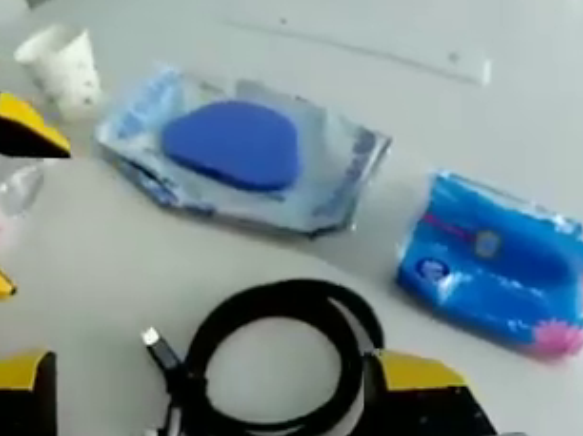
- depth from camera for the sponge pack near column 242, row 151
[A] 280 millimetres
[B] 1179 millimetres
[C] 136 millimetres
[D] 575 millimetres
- [A]
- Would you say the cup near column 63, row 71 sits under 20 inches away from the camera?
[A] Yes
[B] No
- [A]
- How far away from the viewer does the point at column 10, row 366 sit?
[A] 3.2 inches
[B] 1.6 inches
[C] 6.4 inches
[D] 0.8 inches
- [A]
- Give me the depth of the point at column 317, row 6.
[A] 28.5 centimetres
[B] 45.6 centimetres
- [B]
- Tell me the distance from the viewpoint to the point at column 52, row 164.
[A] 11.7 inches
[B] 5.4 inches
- [A]
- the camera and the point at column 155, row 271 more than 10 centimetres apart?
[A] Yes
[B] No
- [A]
